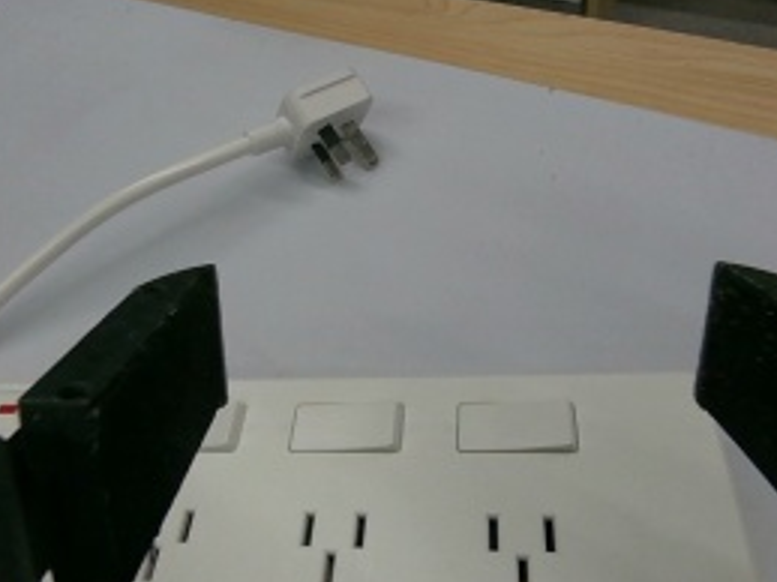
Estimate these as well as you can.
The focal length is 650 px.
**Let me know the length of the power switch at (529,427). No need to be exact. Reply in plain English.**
I make the power switch at (529,427) about 3 cm.

